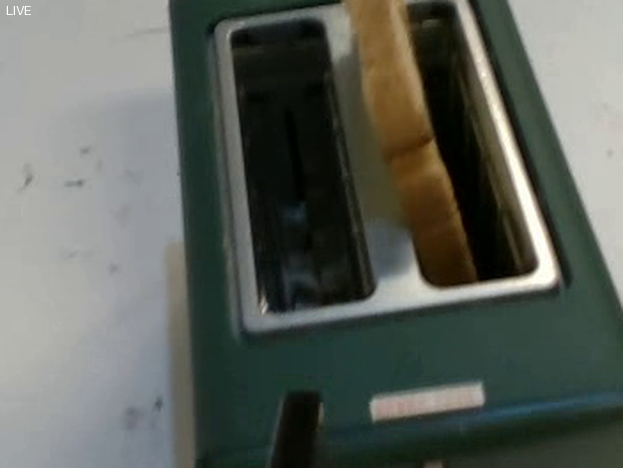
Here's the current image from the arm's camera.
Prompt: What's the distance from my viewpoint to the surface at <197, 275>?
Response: roughly 12.8 inches

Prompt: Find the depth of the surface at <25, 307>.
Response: roughly 20.8 inches

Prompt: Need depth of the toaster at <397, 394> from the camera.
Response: roughly 11.3 inches

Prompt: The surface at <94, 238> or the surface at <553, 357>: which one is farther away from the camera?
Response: the surface at <94, 238>

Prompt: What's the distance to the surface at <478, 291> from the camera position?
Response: roughly 12.1 inches

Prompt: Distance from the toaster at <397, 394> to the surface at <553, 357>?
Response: roughly 1.7 inches

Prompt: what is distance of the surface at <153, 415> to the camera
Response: roughly 19.0 inches

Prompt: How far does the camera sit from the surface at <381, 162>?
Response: roughly 13.5 inches

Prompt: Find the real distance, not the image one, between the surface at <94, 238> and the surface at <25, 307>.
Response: roughly 2.0 inches

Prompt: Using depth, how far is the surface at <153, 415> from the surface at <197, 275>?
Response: roughly 6.8 inches

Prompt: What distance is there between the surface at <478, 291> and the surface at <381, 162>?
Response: roughly 2.3 inches

